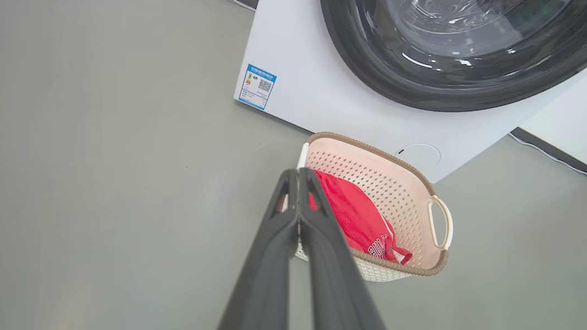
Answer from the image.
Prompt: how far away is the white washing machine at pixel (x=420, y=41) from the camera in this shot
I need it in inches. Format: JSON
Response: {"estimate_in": 20.0}

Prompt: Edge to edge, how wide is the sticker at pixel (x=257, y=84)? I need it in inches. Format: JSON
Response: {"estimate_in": 2.7}

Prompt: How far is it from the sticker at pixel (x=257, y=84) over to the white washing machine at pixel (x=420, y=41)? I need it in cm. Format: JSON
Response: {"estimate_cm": 36.5}

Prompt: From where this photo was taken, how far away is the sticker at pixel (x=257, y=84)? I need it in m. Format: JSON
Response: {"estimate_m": 0.654}

